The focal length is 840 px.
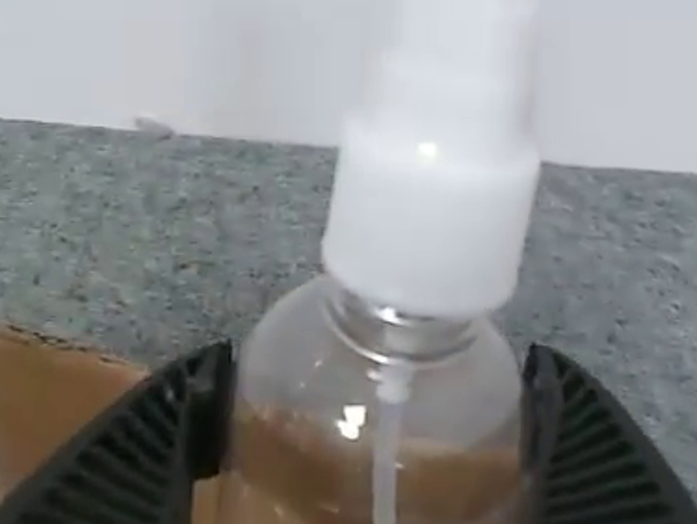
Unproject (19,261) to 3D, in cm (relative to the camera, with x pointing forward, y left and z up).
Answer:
(34.6, 13.5, 0.1)

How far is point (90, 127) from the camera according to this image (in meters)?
0.402

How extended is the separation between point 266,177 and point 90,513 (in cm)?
31.0

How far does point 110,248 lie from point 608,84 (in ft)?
0.768

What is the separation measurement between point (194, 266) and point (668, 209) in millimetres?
212

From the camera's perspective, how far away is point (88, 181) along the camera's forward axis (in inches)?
14.96

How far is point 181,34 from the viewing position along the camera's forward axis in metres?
0.369

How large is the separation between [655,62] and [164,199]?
230mm

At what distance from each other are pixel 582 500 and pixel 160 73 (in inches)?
12.98

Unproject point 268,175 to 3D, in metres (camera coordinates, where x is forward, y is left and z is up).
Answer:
(0.395, 0.038, 0.041)

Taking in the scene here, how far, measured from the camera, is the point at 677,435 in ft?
0.978

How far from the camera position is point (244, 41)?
1.216 ft

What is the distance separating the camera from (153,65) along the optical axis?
0.379 meters

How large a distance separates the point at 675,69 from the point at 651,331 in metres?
0.126

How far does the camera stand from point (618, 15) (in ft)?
1.172

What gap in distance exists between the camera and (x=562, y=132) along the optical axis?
39.9cm

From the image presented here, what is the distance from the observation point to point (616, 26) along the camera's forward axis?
0.361m

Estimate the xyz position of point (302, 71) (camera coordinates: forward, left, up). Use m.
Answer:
(0.381, 0.021, 0.088)
